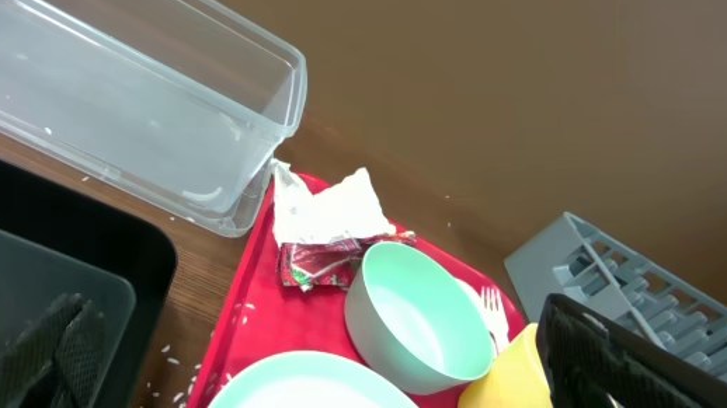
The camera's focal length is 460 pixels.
Is the gripper located left or right of the white napkin at column 334, row 216 in the camera view? -> left
As pictured, are the gripper fingers to the right or the left of the red tray at column 271, row 323? -> right
To be placed on the red tray at column 271, row 323, does the white napkin at column 334, row 216 have to go down or up in the frame? -> down
